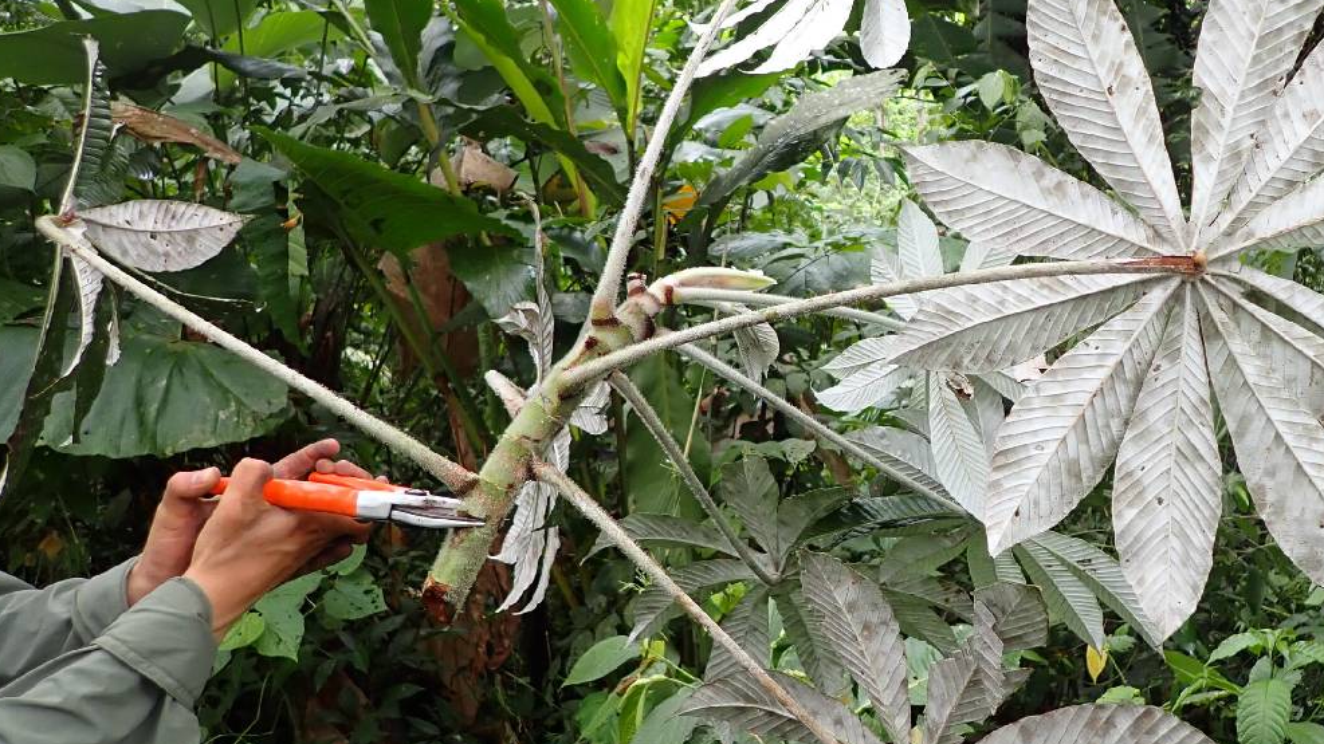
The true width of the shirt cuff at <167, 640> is 9.0 centimetres.
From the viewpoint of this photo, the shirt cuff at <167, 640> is 109.8 centimetres away.
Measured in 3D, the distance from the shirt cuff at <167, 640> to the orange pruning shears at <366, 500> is 19.5 centimetres.
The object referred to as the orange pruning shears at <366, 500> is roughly 19.8 centimetres long.
